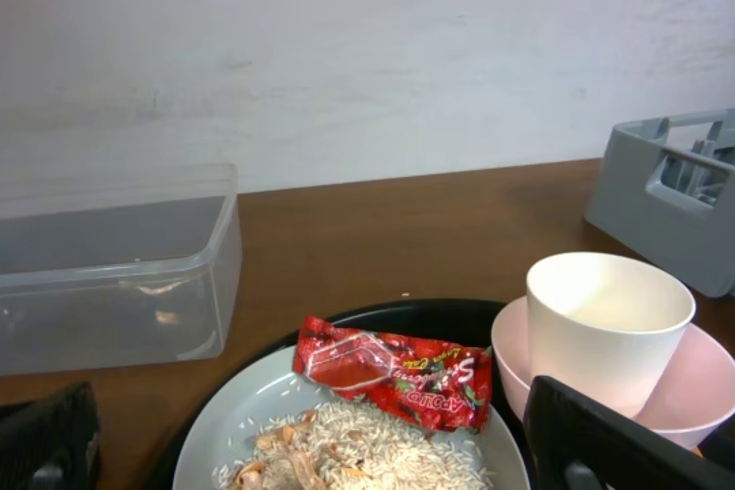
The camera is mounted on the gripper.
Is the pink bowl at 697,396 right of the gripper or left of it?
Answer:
right
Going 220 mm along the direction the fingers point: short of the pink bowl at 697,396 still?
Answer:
No.
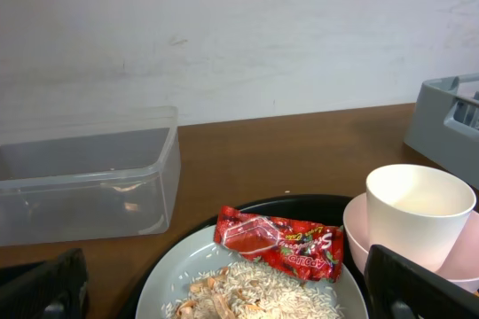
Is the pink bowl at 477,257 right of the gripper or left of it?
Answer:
right
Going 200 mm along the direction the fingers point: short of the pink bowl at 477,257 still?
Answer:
No.
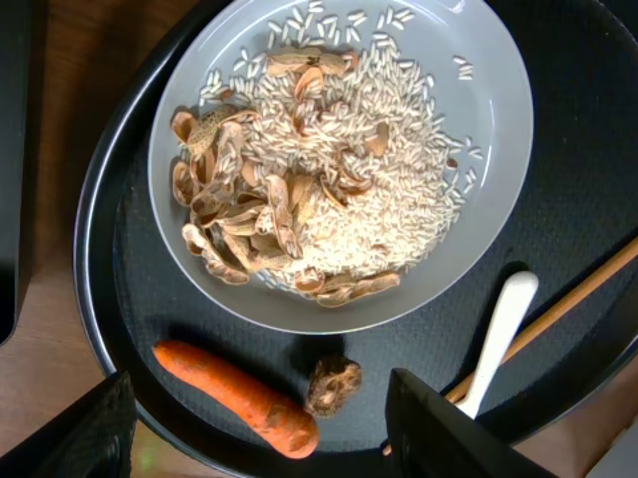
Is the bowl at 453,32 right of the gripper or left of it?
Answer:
right
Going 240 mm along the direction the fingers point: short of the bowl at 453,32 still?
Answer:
No.
